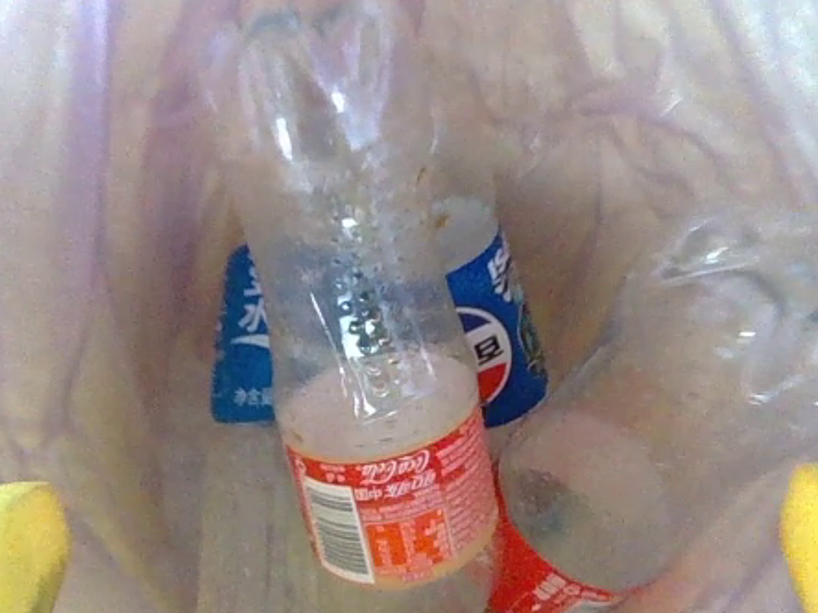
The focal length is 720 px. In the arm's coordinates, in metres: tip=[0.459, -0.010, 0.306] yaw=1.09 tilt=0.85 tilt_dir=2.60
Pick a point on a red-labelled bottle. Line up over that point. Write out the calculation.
Red-labelled bottle: pixel (377, 495)
Going straight down, the gripper lands at: (392, 527)
Offset right in the image ≈ -0.004 m
Offset up in the image ≈ 0.008 m
Image right, in the arm's axes = (cos(yaw), sin(yaw)) = (cos(1.09), sin(1.09)) = (0.462, 0.887)
Image up, in the arm's axes = (-sin(yaw), cos(yaw)) = (-0.887, 0.462)
Move = offset right * image right + offset up * image up = -0.004 * (0.462, 0.887) + 0.008 * (-0.887, 0.462) = (-0.009, 0.000) m
Goal = tip + move = (0.459, -0.010) + (-0.009, 0.000) = (0.450, -0.010) m
Distance to move = sqrt((-0.009)^2 + 0.000^2) = 0.009 m
Lined up before the move (within 0.02 m)? 0.009 < 0.02, so yes
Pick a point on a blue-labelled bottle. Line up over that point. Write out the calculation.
Blue-labelled bottle: pixel (244, 338)
Going straight down, the gripper lands at: (392, 527)
Offset right in the image ≈ -0.053 m
Offset up in the image ≈ 0.066 m
Image right, in the arm's axes = (cos(yaw), sin(yaw)) = (cos(1.09), sin(1.09)) = (0.462, 0.887)
Image up, in the arm's axes = (-sin(yaw), cos(yaw)) = (-0.887, 0.462)
Move = offset right * image right + offset up * image up = -0.053 * (0.462, 0.887) + 0.066 * (-0.887, 0.462) = (-0.083, -0.017) m
Goal = tip + move = (0.459, -0.010) + (-0.083, -0.017) = (0.376, -0.027) m
Distance to move = sqrt((-0.083)^2 + (-0.017)^2) = 0.085 m
Lined up before the move (within 0.02 m)? 0.085 >= 0.02, so no
